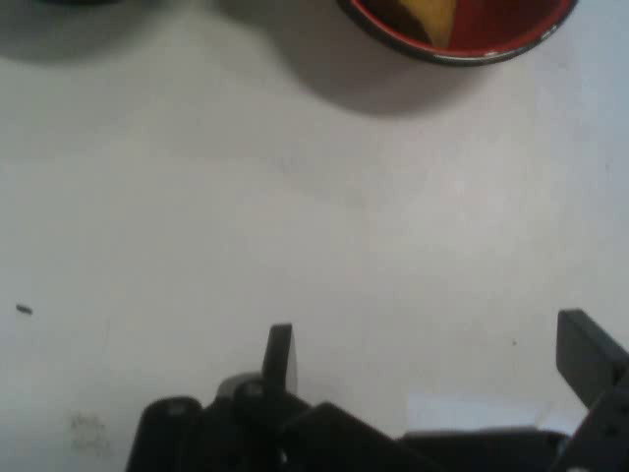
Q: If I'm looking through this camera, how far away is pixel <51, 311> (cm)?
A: 32.6cm.
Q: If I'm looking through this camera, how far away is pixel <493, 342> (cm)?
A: 35.5cm.
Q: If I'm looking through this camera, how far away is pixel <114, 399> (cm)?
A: 32.6cm.
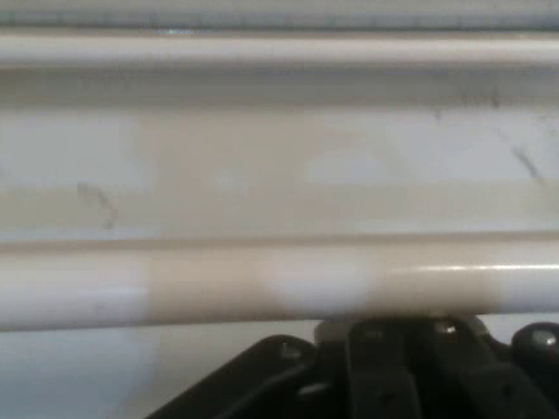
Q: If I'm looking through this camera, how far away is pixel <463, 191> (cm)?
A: 39.7cm.
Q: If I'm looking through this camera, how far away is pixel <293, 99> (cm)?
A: 41.6cm.
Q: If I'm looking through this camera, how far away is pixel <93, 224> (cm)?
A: 35.9cm.
